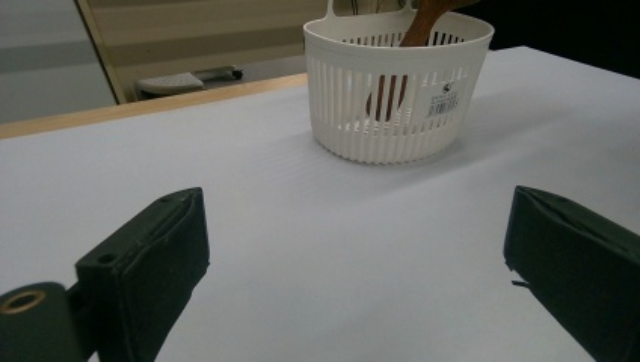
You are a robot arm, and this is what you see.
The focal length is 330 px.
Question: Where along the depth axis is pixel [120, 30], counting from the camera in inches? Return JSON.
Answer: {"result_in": 45.6}

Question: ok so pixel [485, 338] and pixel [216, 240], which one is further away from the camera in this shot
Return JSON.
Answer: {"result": "pixel [216, 240]"}

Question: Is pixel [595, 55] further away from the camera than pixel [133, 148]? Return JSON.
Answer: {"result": true}

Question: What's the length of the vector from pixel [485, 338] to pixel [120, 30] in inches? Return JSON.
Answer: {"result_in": 55.7}

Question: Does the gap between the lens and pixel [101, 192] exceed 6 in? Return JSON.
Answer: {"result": true}

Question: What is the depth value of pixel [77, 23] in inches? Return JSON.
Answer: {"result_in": 42.5}

